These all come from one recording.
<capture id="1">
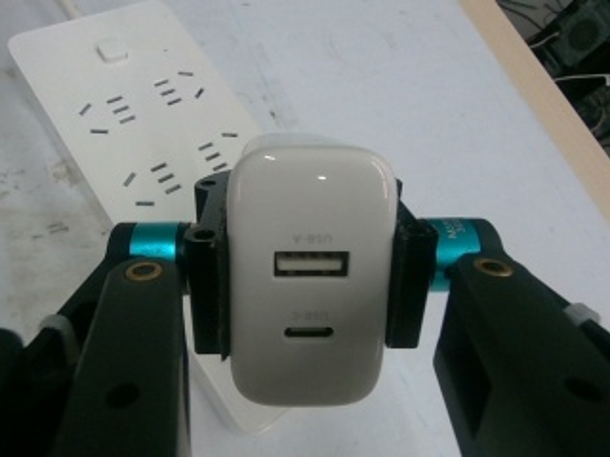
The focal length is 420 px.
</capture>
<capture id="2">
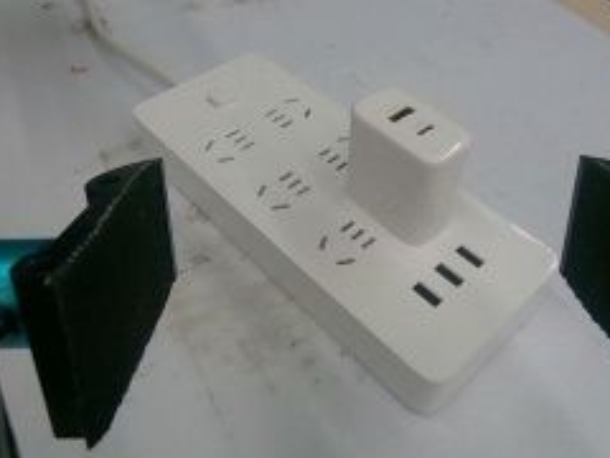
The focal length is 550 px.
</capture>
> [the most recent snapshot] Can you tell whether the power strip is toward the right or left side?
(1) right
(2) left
1
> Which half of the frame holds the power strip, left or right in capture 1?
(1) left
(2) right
1
